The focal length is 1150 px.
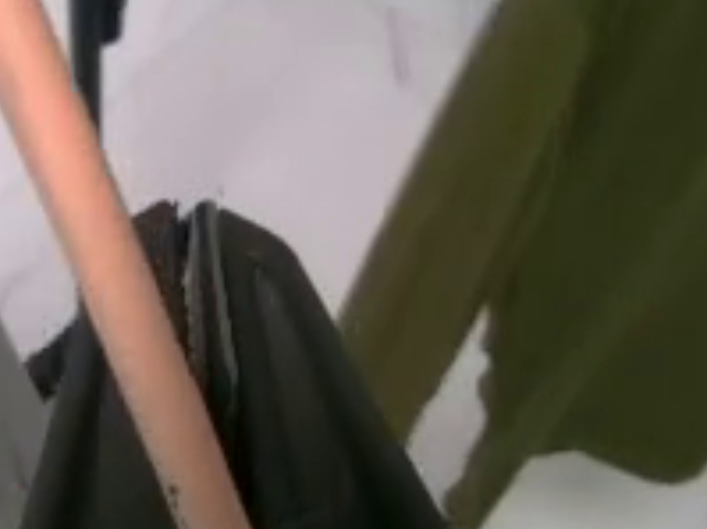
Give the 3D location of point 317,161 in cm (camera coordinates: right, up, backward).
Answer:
(-4.9, 12.5, -142.5)

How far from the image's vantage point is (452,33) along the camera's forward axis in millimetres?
1563

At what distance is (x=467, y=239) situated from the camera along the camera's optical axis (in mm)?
464

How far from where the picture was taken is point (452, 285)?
48.7cm

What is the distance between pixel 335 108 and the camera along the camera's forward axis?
1472 millimetres

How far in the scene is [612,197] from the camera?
1.857ft

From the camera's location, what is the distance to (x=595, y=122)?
1.690 ft

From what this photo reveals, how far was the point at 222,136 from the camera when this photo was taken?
55.91 inches

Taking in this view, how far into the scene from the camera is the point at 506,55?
0.402m

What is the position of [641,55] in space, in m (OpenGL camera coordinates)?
(0.106, 0.081, -0.478)

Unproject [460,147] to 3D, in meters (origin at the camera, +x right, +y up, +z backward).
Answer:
(0.035, 0.042, -0.432)

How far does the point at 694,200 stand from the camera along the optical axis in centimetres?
57.6
